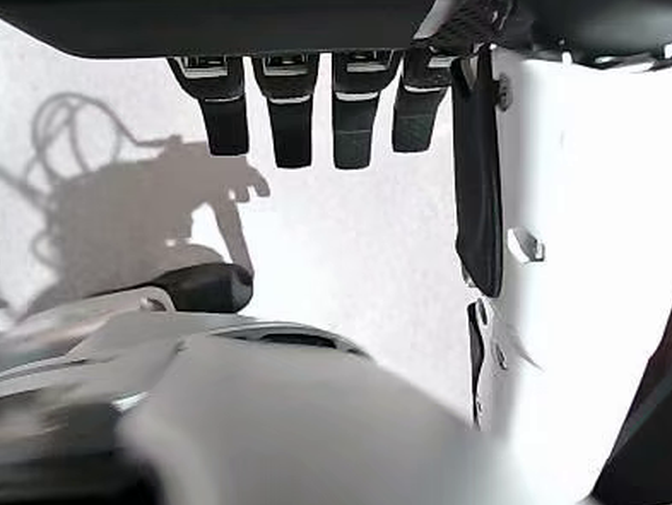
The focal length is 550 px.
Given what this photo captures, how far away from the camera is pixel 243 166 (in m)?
0.567

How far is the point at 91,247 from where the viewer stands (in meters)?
0.538

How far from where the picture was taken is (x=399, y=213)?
60.7 cm

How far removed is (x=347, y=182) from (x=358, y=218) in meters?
0.040

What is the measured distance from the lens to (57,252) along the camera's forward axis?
52.9cm

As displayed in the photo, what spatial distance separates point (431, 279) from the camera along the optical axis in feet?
2.019

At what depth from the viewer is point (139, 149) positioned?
1.780ft

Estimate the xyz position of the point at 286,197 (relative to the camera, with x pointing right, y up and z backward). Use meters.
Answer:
(-0.053, 0.058, -0.577)

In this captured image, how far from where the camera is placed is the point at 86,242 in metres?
0.537

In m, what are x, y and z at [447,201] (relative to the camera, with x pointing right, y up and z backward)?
(0.123, 0.058, -0.620)

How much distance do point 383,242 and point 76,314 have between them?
12.49 inches

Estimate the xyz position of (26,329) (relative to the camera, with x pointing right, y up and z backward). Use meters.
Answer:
(-0.298, -0.073, -0.529)

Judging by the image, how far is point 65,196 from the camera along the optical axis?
1.735 ft

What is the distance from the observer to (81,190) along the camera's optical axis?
53.2cm
